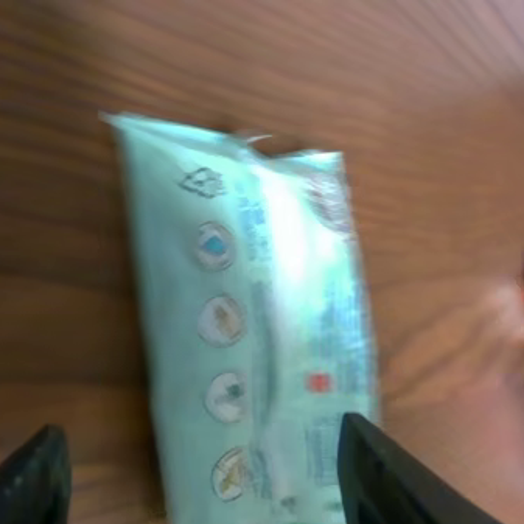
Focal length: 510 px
end effector to the pale green pack at [248, 251] axial: 56 mm
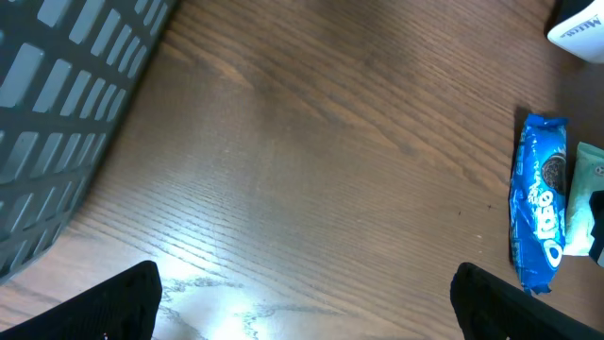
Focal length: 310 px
end effector to the green packet at [588, 178] axial: 233 mm
